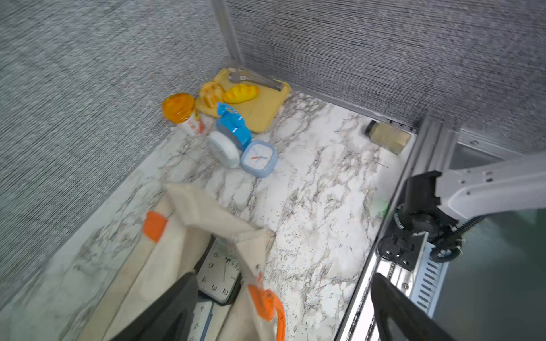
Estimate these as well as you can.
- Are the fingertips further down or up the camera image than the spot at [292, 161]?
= down
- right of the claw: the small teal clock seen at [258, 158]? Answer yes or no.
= no
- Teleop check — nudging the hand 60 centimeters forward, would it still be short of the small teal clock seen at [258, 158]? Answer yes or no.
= no
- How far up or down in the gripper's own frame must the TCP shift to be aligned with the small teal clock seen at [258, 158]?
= down by 11.4 centimeters
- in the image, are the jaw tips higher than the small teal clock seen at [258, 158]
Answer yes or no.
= no
